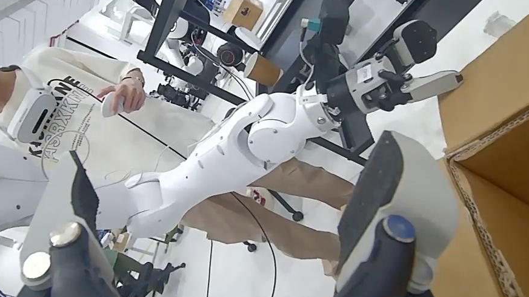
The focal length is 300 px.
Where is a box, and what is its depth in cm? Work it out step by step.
Pixel: (244, 11)
Edge pixels: (229, 4), (258, 19)
Apparent span = √((258 - 229)² + (19 - 4)²) = 33 px
Actual span ≈ 18.2 cm
Distance from the camera = focal length · actual span / apparent span = 300 · 18.2 / 33 = 165.5 cm
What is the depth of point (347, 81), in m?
0.381
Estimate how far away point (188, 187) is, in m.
0.496
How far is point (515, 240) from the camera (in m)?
0.220
